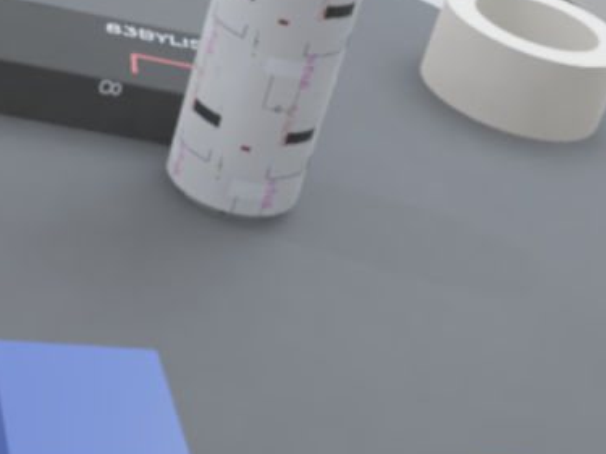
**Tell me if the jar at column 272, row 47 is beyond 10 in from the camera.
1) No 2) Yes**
2

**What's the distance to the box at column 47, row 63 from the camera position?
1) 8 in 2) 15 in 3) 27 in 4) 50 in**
3

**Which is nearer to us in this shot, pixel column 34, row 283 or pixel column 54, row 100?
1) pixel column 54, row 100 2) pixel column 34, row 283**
2

